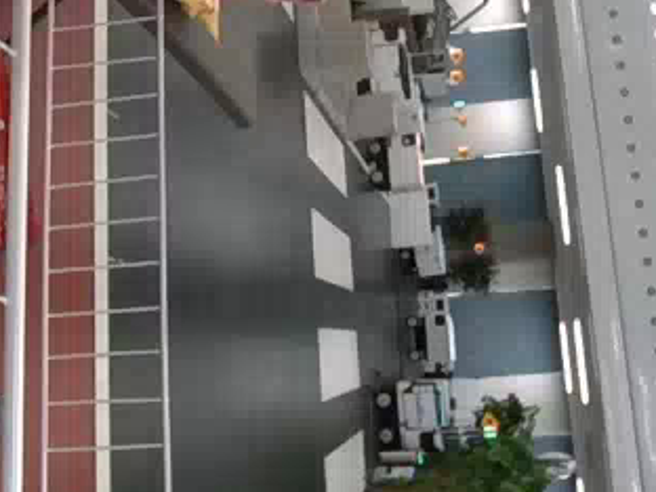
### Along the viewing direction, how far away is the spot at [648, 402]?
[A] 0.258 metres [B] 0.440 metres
B

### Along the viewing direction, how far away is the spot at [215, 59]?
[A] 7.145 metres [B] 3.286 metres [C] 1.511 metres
C

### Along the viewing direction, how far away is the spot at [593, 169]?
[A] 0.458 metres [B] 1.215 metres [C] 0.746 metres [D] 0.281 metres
A

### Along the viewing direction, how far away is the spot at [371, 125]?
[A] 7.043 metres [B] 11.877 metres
A

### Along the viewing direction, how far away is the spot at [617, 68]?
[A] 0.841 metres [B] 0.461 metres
B

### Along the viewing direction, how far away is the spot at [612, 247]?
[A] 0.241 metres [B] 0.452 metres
B

